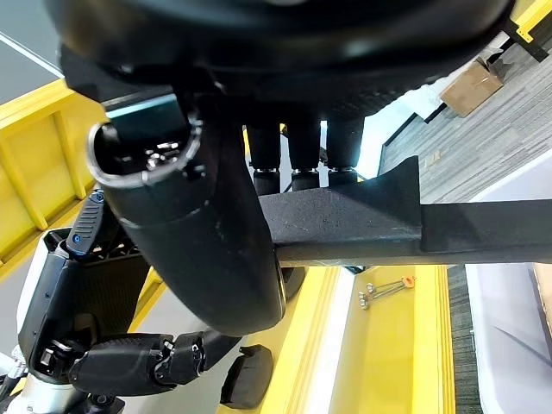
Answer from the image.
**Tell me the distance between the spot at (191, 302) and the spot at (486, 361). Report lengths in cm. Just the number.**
41.3

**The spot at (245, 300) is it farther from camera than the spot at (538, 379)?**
No.

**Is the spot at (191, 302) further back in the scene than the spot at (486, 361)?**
No.

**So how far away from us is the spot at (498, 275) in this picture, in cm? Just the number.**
41.3

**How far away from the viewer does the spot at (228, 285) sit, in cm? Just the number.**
6.7

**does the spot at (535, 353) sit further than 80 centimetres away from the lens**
No.

